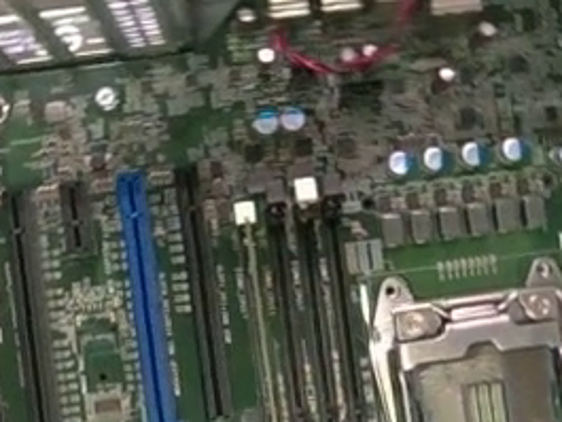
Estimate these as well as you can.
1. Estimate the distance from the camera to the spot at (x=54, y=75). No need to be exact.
The camera is 31cm from the spot at (x=54, y=75).
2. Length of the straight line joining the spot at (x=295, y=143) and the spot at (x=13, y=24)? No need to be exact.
11cm
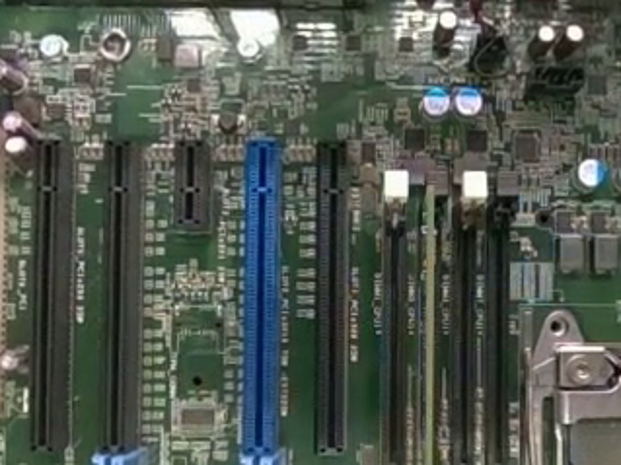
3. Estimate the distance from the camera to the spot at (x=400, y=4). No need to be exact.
The camera is 24cm from the spot at (x=400, y=4).
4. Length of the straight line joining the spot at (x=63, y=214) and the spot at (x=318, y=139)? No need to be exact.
8cm
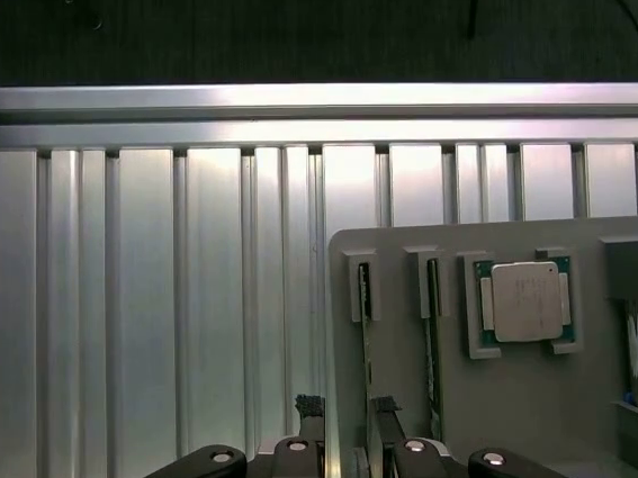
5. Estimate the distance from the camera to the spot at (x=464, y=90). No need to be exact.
The camera is 27cm from the spot at (x=464, y=90).
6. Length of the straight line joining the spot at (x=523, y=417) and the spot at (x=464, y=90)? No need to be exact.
19cm
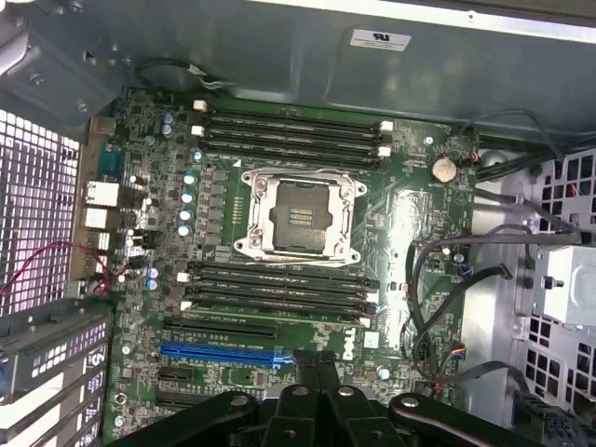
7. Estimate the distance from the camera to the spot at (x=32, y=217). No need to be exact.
The camera is 22cm from the spot at (x=32, y=217).
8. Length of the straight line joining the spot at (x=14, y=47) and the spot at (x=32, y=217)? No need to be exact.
10cm
